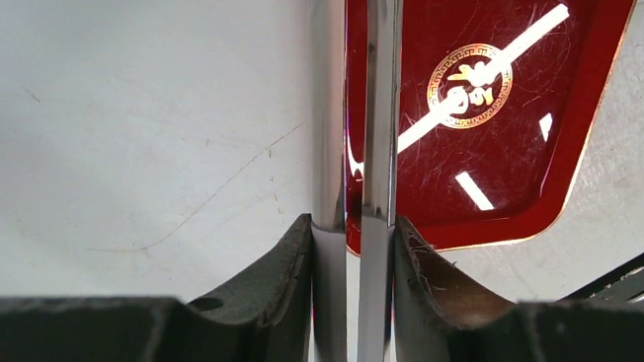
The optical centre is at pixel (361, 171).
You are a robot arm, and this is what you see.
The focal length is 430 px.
I'm trying to figure out where the round gold emblem is compared to the tips of the gripper fingers. Can you give me x, y, z in cm? The axes follow the camera: x right, y down, z forward.
(6.6, -7.6, 11.1)
